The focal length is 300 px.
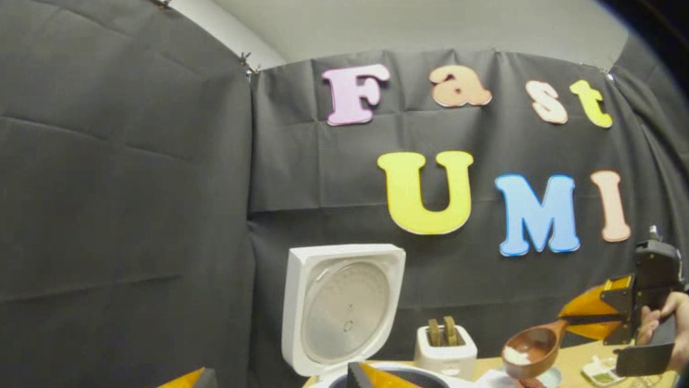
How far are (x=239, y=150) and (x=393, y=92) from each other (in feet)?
2.44

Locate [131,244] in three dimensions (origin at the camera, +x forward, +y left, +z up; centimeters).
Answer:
(61.9, 55.6, -13.6)

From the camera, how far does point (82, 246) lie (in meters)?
0.47

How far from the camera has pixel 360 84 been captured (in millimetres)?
1302

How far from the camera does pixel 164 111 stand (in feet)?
2.66

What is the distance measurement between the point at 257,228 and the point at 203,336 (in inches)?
21.59

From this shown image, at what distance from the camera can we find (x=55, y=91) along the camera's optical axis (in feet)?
1.36

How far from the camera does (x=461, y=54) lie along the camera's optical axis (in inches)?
47.95

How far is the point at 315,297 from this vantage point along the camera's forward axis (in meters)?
0.46

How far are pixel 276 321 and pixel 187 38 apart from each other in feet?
4.61

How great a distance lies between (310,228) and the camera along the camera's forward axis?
1136mm

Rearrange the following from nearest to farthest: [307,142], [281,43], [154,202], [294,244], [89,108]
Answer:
[89,108]
[154,202]
[294,244]
[307,142]
[281,43]

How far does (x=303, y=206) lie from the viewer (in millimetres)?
1169

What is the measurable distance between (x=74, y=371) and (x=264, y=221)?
94.2 cm

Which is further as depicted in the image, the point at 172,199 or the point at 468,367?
the point at 172,199

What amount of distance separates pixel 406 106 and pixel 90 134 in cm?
114.6

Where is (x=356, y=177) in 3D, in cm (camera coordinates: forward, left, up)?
(116.2, -4.9, 7.5)

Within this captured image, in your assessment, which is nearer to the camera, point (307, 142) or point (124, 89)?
point (124, 89)

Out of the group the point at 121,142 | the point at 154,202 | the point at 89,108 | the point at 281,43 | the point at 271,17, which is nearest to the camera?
the point at 89,108

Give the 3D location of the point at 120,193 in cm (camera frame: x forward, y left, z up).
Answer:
(61.3, 57.7, 2.7)

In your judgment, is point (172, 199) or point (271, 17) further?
point (271, 17)

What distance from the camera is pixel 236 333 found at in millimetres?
950

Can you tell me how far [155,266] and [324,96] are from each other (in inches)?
42.31
